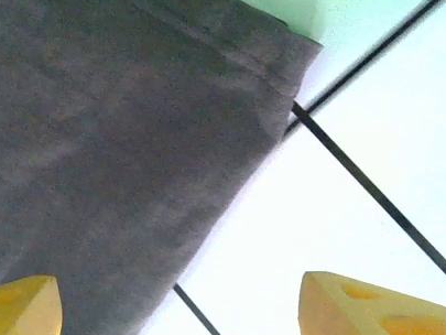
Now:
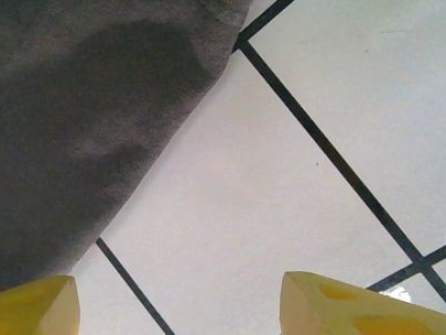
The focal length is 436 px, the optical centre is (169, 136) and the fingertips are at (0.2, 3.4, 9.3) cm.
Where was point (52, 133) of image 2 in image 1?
[123, 199]
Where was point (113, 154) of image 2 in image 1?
[186, 216]
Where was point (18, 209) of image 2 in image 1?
[89, 272]
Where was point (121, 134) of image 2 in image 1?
[192, 197]
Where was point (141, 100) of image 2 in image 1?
[210, 165]
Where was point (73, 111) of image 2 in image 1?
[143, 178]
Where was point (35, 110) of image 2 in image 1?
[106, 178]
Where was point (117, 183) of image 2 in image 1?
[192, 240]
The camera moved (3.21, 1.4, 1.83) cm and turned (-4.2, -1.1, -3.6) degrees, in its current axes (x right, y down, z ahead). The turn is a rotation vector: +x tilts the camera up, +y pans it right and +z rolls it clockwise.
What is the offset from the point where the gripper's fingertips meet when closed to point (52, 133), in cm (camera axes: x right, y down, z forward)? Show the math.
Match in image 1: (123, 199)
Lens distortion: small
Corrected for the turn = (123, 199) rotated by (4.2, 1.1, 3.6) degrees = (129, 164)
Shift in x = 129 - 52 = 77 px
Pixels from centre = 129 - 169 = -40 px
Depth = (focal length × move right - pixels from centre × move ahead) / shift = (436 × 3.21 - (-40) × 1.83) / 77 = (1399.56 - (-73.2)) / 77 = 1472.76 / 77 = 19.1 cm
Right of the camera = (x - centre x) × depth / focal length = (52 - 169) × 19.1 / 436 = -5.1 cm
Down from the camera = (y - centre y) × depth / focal length = (133 - 136) × 19.1 / 436 = -0.1 cm
Offset = (right, down, depth) - fingertips = (-5.1, -0.1, 19.1) - (0.2, 3.4, 9.3) = (-5.3, -3.5, 9.8) cm
If I closed now, would that point be between the fingertips? no
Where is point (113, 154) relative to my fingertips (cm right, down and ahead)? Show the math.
Match in image 1: (186, 216)
Lens distortion: small
Corrected for the turn = (186, 216) rotated by (4.2, 1.1, 3.6) degrees = (190, 185)
Shift in x = 190 - 113 = 77 px
Pixels from centre = 190 - 169 = 21 px
Depth = (focal length × move right - pixels from centre × move ahead) / shift = (436 × 3.21 - 21 × 1.83) / 77 = (1399.56 - 38.43) / 77 = 1361.13 / 77 = 17.7 cm
Right of the camera = (x - centre x) × depth / focal length = (113 - 169) × 17.7 / 436 = -2.3 cm
Down from the camera = (y - centre y) × depth / focal length = (154 - 136) × 17.7 / 436 = 0.7 cm
Offset = (right, down, depth) - fingertips = (-2.3, 0.7, 17.7) - (0.2, 3.4, 9.3) = (-2.5, -2.7, 8.4) cm
If I closed now, would that point be between the fingertips? no
